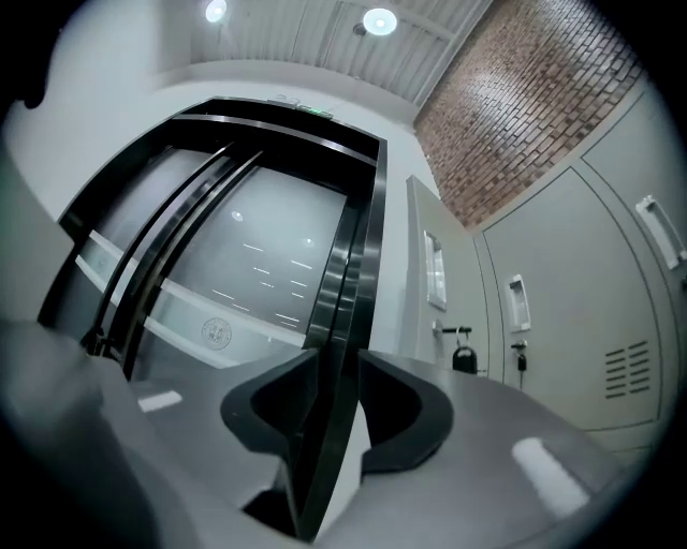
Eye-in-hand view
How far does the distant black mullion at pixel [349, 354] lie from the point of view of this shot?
Around 455 millimeters
